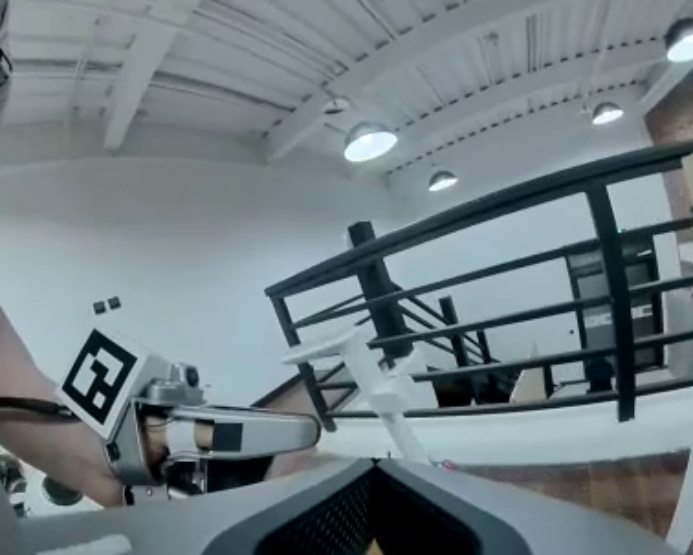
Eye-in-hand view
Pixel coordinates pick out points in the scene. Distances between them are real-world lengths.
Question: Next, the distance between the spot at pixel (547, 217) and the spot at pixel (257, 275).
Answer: About 5.28 metres apart.

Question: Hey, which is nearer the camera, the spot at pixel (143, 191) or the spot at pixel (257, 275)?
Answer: It's the spot at pixel (143, 191).

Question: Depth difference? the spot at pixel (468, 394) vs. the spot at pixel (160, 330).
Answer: About 1.32 metres.

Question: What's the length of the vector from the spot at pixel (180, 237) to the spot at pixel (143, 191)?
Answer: Straight line: 0.55 metres.

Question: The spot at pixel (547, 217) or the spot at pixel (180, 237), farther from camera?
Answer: The more distant is the spot at pixel (547, 217).

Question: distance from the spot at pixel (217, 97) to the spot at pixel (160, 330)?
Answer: 2.29 metres

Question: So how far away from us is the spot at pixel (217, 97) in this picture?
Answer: Around 2.55 metres.

